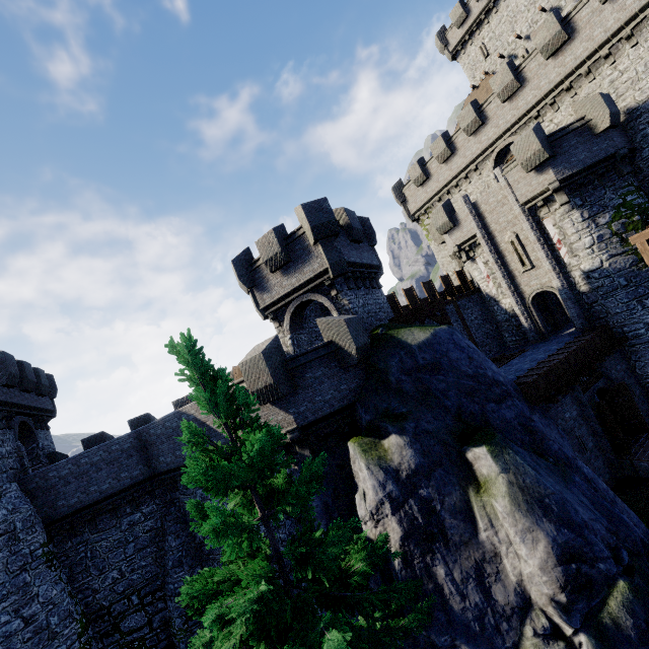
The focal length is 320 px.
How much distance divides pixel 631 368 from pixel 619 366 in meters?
1.19

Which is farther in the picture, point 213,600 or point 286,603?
point 286,603

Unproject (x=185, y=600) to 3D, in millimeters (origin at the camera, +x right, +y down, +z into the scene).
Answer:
(-2728, 5405, 6348)

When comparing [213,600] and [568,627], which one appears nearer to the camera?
[213,600]

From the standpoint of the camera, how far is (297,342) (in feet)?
57.2

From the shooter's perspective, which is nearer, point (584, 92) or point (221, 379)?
point (221, 379)

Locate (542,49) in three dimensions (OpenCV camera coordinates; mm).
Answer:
(13207, -16717, 19703)

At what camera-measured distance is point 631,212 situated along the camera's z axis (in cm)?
1750

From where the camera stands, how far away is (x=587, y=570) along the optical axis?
8312mm

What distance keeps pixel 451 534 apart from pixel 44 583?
17.2m

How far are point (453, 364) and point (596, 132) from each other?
15.7m

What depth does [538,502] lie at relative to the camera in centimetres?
920

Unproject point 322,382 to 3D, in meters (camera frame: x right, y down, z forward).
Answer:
(-0.06, 2.27, 12.62)

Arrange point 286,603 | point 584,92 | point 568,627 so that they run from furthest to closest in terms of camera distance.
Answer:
point 584,92, point 568,627, point 286,603

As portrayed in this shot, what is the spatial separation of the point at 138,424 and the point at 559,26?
35.3m

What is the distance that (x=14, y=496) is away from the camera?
48.7 ft

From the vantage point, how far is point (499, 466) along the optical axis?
983 cm

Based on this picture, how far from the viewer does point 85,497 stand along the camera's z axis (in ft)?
54.4

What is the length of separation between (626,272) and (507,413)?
12415 mm

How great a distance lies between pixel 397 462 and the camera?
10.6 m

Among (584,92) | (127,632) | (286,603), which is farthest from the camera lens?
(584,92)

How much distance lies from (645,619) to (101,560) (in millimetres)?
21596

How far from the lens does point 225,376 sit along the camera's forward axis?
7570 mm
